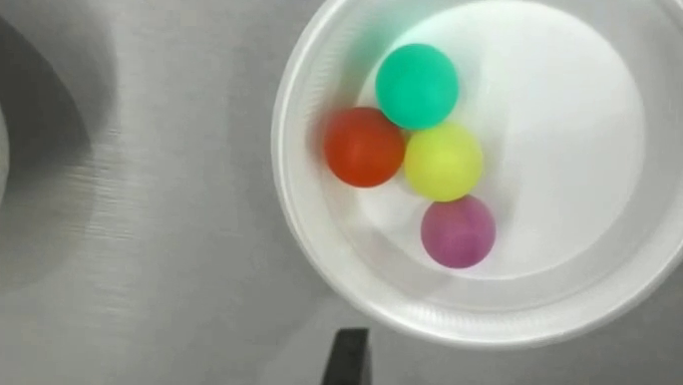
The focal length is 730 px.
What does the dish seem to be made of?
White plastic
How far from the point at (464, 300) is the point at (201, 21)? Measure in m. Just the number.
0.198
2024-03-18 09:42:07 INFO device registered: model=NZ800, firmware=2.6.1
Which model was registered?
NZ800
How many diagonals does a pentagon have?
A pentagon has five diagonals.
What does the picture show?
Four colored balls sit together in a round white dish on a grey surface.
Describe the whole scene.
A round white dish on a grey surface holds a green, a red, a yellow and a purple ball, grouped toward its left side. A dark curved shape is partly visible at the left edge, and a dark object pokes in at the bottom.
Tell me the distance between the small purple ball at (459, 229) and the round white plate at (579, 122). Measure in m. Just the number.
0.082
